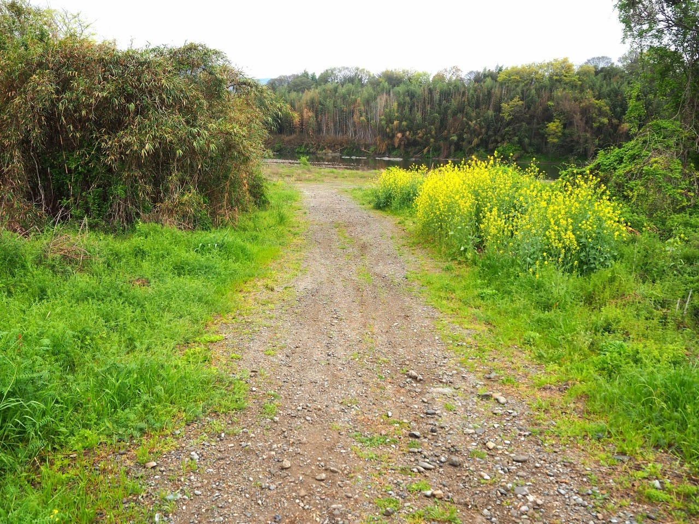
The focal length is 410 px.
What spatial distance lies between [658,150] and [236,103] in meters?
9.52

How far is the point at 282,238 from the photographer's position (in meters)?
9.64

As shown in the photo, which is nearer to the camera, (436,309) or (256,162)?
(436,309)

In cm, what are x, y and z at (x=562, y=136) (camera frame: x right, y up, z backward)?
(2543, 1505, -4912)

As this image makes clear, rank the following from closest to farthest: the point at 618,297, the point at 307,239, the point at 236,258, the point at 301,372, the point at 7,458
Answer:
the point at 7,458 → the point at 301,372 → the point at 618,297 → the point at 236,258 → the point at 307,239

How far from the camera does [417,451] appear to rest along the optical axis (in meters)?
3.04

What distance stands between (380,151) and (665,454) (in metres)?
61.8

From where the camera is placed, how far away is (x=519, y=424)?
3.34 m

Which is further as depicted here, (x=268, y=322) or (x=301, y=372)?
(x=268, y=322)

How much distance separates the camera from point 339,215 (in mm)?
13055

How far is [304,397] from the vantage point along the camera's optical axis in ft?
12.1

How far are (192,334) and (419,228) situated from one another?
6563 mm

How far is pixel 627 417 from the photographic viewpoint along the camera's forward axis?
323cm

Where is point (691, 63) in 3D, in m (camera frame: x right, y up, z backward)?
(6.80, 3.96, -8.18)

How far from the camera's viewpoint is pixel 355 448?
10.0 ft

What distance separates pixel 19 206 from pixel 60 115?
1856 millimetres

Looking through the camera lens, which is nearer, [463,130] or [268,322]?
[268,322]

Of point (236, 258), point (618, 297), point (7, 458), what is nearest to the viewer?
point (7, 458)

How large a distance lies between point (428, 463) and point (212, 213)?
7.93 meters

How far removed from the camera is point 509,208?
799cm

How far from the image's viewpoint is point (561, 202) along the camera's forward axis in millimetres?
6840

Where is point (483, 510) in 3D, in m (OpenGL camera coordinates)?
(0.82, -1.53, -2.52)

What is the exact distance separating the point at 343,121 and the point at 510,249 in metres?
66.1
